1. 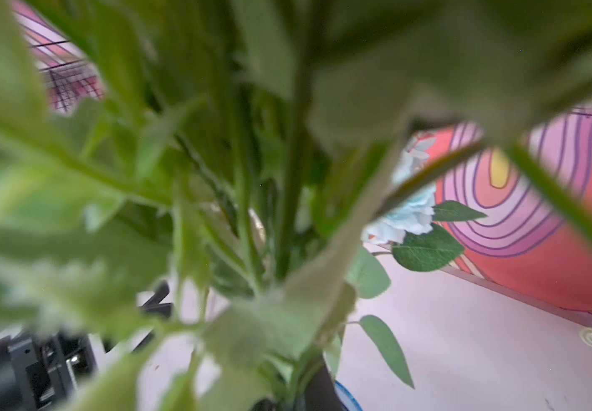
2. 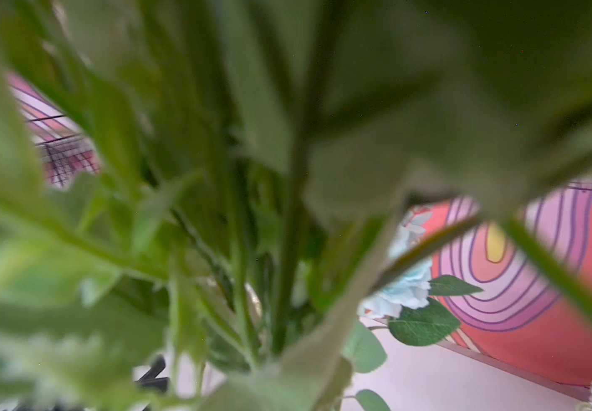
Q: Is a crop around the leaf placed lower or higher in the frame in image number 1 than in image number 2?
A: higher
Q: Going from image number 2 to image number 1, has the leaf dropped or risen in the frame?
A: risen
